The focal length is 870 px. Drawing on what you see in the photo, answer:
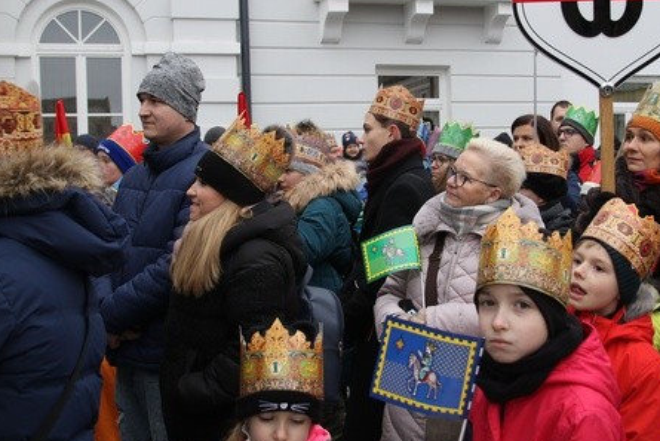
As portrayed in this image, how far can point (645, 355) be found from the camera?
267 centimetres

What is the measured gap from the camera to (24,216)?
2.23m

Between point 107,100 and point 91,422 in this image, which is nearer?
point 91,422

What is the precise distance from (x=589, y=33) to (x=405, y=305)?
1.34 meters

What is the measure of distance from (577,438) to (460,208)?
118 centimetres

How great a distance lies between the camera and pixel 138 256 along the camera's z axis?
3.63m

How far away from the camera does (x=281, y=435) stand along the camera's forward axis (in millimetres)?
2698

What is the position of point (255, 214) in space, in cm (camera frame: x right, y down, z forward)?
(-26, -2, 309)

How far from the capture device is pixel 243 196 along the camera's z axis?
3139 mm

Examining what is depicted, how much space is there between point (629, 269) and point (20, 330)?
1.86 meters

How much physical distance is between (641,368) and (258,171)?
1.45 metres

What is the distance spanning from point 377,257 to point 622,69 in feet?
4.33

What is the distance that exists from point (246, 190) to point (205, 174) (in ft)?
0.53

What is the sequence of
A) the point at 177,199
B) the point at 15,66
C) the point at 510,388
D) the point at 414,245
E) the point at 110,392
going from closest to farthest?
the point at 510,388, the point at 414,245, the point at 177,199, the point at 110,392, the point at 15,66

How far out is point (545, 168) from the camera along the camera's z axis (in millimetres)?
4457

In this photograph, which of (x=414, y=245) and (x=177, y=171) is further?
(x=177, y=171)

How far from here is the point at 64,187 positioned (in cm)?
227

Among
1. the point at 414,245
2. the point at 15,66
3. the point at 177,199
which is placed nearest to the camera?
the point at 414,245

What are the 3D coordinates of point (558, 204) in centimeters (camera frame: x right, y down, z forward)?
(122, -9, 457)

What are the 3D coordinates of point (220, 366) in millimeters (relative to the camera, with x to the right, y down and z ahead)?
(-366, 485, 2956)

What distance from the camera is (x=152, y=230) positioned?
3.62 meters

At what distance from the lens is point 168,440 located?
3.39 meters

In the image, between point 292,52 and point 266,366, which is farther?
point 292,52
